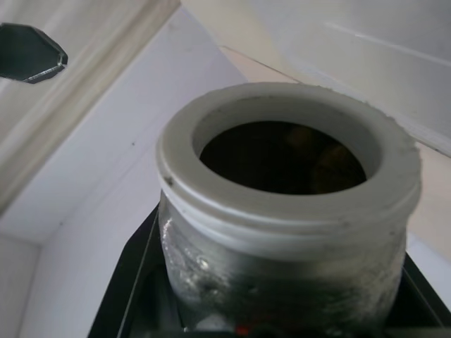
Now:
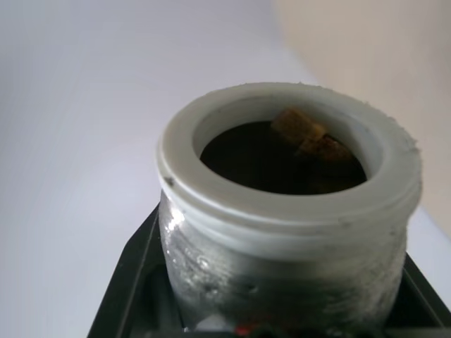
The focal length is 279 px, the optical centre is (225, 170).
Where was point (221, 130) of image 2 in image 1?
on the gripper
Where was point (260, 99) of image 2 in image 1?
moved
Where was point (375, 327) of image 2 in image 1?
on the gripper
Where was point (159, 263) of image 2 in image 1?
on the gripper
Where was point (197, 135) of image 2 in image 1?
on the gripper
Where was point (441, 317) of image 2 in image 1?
on the gripper
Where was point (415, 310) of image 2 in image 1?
on the gripper
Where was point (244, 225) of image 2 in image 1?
moved
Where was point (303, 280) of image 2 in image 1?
on the gripper
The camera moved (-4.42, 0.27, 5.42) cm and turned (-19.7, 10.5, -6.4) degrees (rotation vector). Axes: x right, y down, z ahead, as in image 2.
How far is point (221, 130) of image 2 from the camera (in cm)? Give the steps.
Same point in image 1: it moves with the camera, so can't triangulate
Depth ≈ 6.6 cm
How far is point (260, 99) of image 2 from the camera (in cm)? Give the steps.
Same point in image 1: it moved, so can't triangulate
Depth ≈ 6.5 cm
